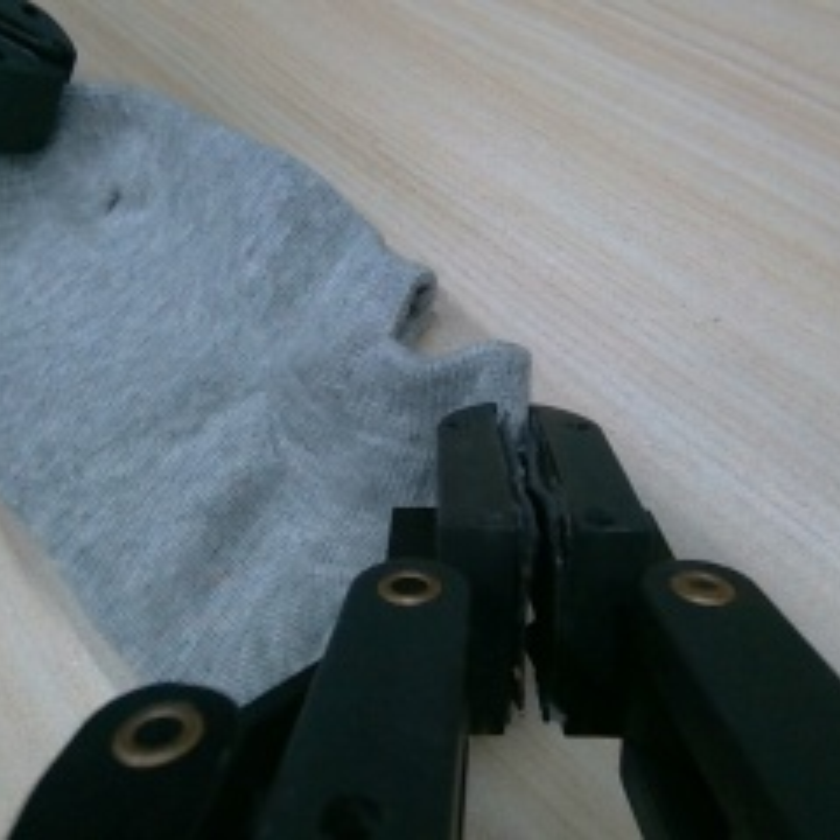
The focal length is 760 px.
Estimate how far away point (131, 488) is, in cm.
12.6
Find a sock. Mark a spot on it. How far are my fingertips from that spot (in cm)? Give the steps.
Where the fingertips would meet: pixel (507, 463), depth ≈ 11.2 cm
Sock: pixel (166, 309), depth ≈ 15.4 cm
Ahead = object depth − fingertip depth = 15.4 − 11.2 = 4.2 cm
Right of the fingertips ≈ -6.6 cm
Down from the fingertips ≈ -2.9 cm
Distance = √(ahead² + right² + down²) = √(4.2² + (-6.6)² + (-2.9)²) = 8.3 cm
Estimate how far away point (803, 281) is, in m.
0.144
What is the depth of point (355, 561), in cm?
10.8
